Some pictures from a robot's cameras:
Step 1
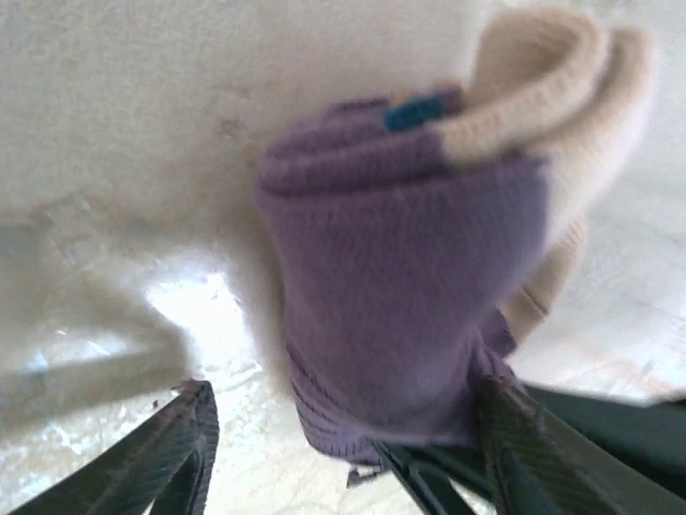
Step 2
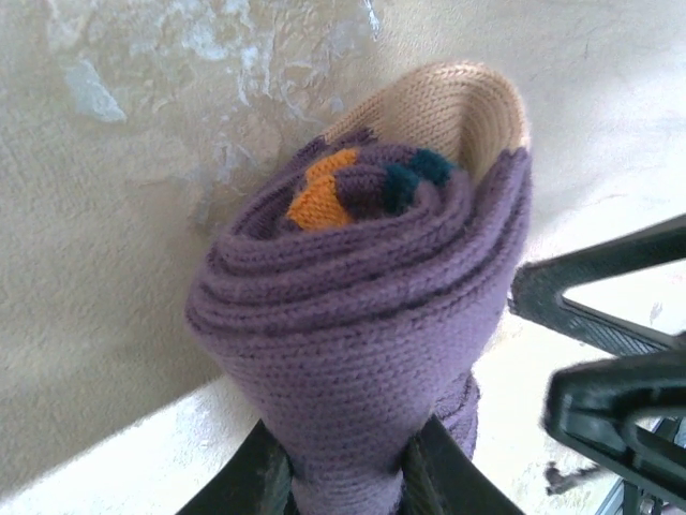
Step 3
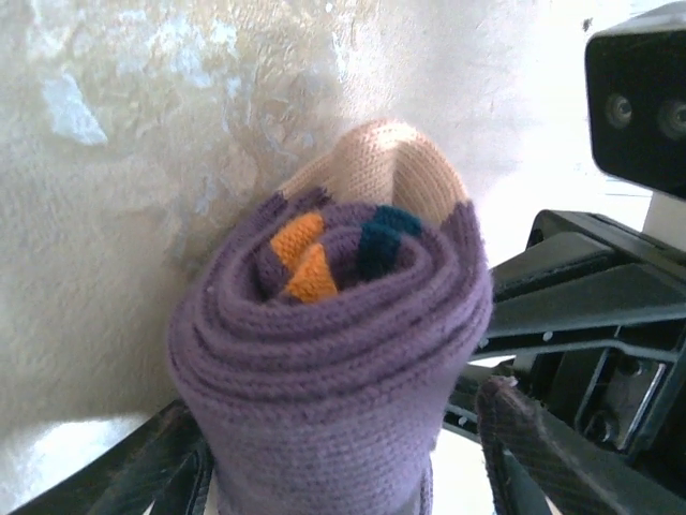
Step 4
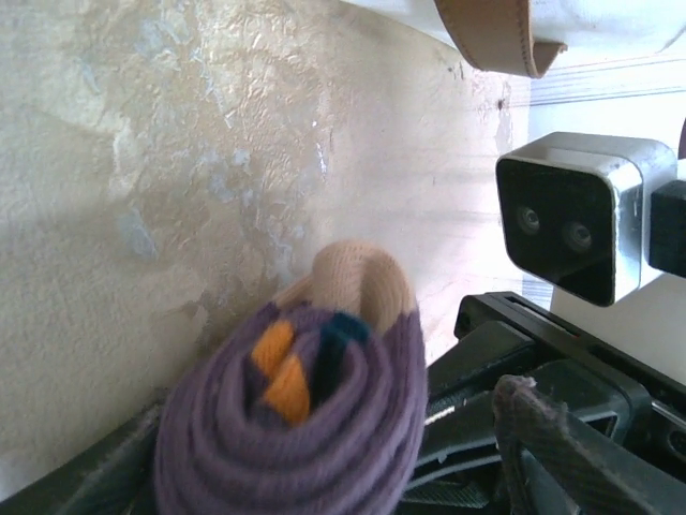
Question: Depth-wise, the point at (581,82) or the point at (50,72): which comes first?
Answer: the point at (50,72)

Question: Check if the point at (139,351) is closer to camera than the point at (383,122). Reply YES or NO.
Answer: YES

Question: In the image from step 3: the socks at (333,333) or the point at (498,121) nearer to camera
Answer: the socks at (333,333)

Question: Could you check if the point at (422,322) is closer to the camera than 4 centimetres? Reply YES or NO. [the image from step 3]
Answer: NO

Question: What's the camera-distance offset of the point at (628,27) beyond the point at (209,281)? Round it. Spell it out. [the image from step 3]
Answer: three centimetres

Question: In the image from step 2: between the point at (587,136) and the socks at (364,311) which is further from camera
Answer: the point at (587,136)

